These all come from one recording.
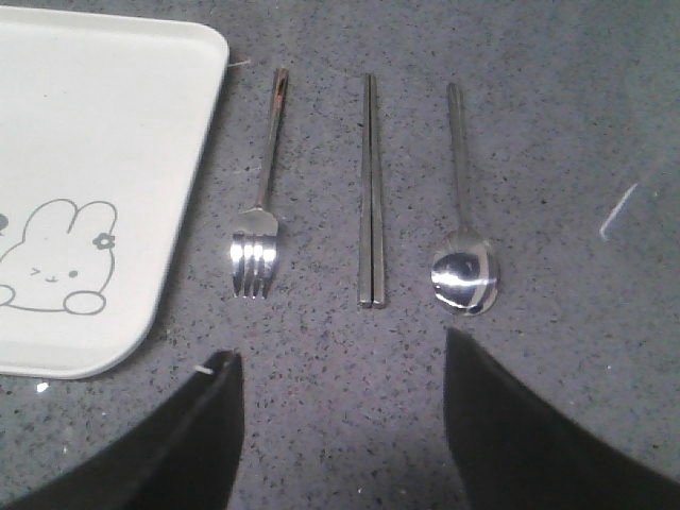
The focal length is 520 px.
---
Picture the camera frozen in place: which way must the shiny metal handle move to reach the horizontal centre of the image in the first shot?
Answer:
left
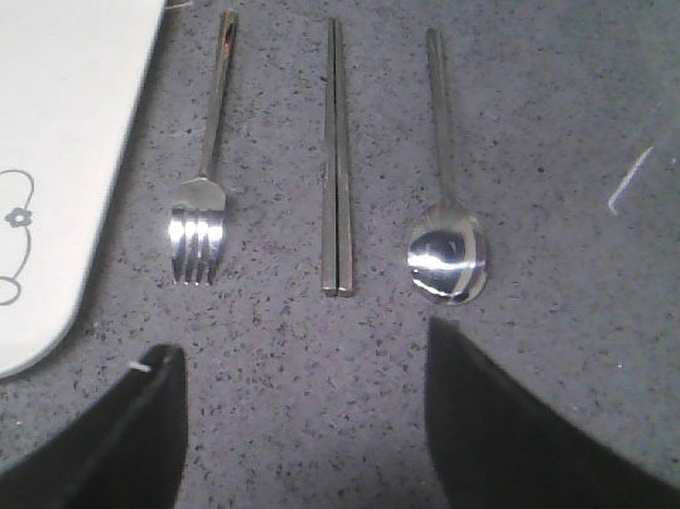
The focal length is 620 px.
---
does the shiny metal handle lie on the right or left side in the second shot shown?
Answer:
left
